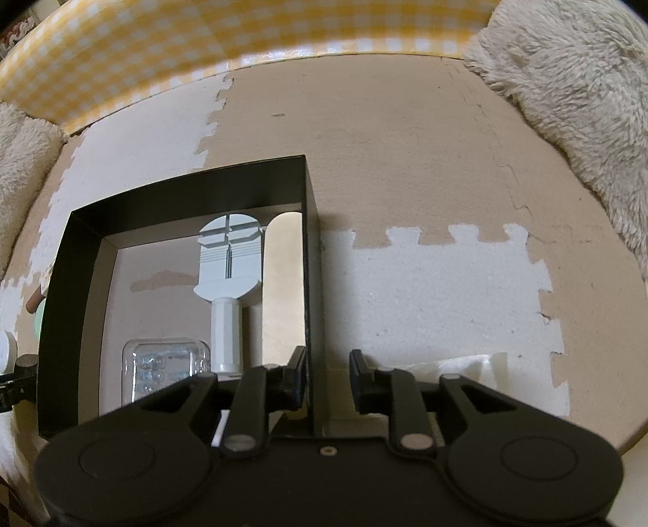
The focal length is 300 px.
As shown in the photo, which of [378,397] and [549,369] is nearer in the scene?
[378,397]

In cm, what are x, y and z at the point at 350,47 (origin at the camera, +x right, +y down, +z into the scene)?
(2.7, -31.2, 31.5)

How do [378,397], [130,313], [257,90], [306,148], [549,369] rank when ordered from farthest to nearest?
[257,90], [306,148], [130,313], [549,369], [378,397]

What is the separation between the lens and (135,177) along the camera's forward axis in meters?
0.276

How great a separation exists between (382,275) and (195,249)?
147 mm

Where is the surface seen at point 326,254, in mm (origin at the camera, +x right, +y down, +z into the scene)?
(-3, -18, 215)

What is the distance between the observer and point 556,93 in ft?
0.611

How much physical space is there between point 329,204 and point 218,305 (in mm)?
114

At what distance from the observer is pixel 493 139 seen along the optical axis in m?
0.245

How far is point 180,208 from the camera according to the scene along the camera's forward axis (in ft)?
0.645

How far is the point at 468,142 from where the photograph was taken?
24.4 cm

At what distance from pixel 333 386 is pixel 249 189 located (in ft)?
0.451

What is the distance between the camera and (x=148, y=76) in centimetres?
31.6

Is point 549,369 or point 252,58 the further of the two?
point 252,58

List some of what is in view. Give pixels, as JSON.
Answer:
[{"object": "black box", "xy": [314, 251]}, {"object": "clear plastic case", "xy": [166, 369]}]

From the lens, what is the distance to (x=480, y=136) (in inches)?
9.72

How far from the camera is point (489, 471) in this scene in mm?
43

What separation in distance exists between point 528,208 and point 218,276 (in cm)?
25.5
